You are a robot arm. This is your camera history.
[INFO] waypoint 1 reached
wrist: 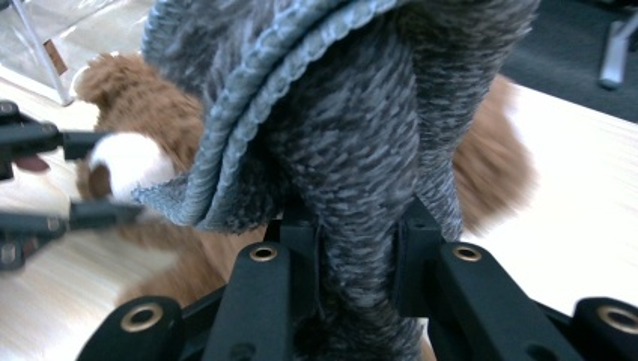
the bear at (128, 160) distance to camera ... 22 centimeters
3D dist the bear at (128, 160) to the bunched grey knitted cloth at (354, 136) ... 20 centimeters
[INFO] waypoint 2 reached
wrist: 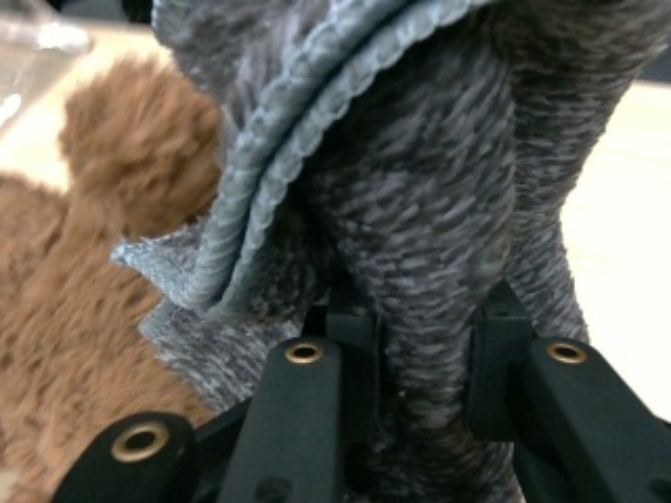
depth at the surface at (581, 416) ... 6 centimeters
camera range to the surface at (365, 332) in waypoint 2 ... 8 centimeters
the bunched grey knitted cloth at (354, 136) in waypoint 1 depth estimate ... 7 centimeters
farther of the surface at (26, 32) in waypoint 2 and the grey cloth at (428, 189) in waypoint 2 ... the surface at (26, 32) in waypoint 2
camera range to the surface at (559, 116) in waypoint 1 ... 37 centimeters
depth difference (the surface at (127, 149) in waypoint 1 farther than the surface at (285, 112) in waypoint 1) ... 15 centimeters
